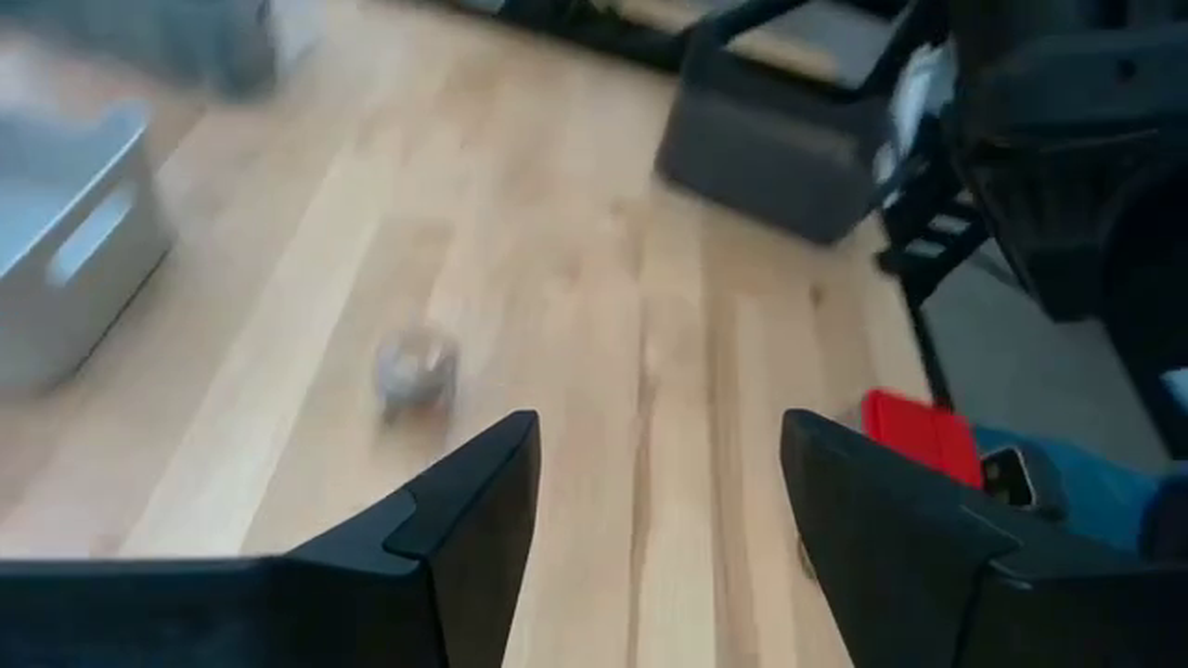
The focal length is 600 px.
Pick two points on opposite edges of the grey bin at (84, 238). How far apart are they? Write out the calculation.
Physical span ≈ 12.1 cm
Edges: (85, 128), (85, 359)
Span in pixels = 359 − 128 = 231 px
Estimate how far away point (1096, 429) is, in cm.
171.7
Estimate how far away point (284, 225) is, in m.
0.384
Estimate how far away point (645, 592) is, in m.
0.311
